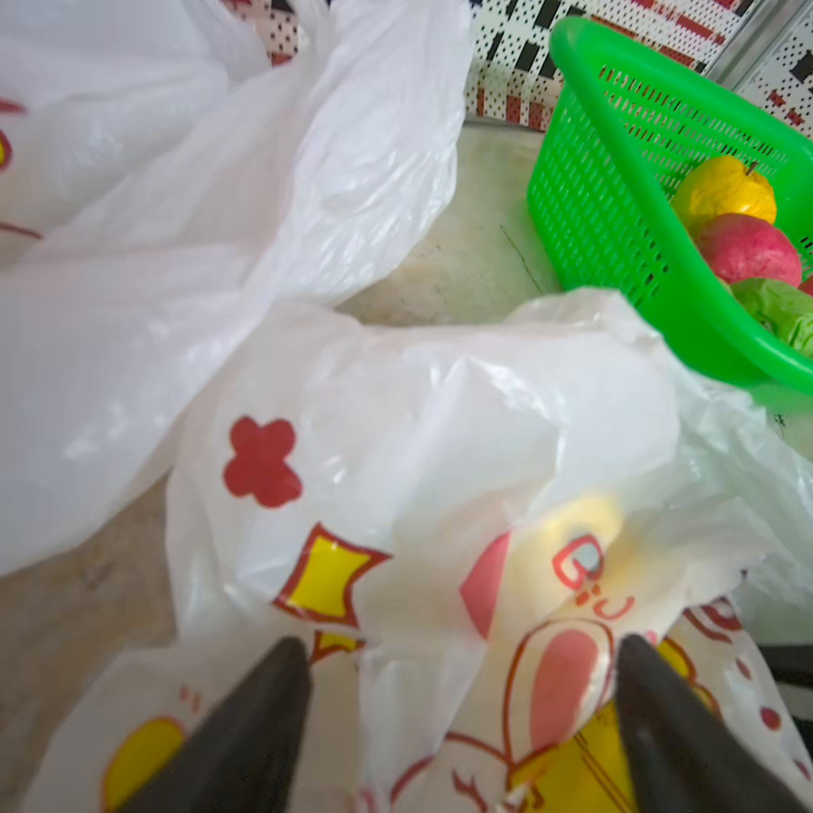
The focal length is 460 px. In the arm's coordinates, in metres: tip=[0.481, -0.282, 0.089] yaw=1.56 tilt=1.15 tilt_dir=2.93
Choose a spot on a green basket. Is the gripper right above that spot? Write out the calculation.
Green basket: pixel (643, 120)
Going straight down, the gripper lands at: (366, 696)
Gap right in the image ~ 0.156 m
Gap up in the image ~ 0.361 m
Image right, in the arm's axes = (cos(yaw), sin(yaw)) = (cos(1.56), sin(1.56)) = (0.011, 1.000)
Image up, in the arm's axes = (-sin(yaw), cos(yaw)) = (-1.000, 0.011)
Move = gap right * image right + gap up * image up = 0.156 * (0.011, 1.000) + 0.361 * (-1.000, 0.011) = (-0.359, 0.160) m
Goal = tip + move = (0.481, -0.282) + (-0.359, 0.160) = (0.122, -0.122) m
Length of the move = sqrt((-0.359)**2 + 0.160**2) = 0.393 m
Lined up (within 0.02 m)? 0.393 >= 0.02, so no
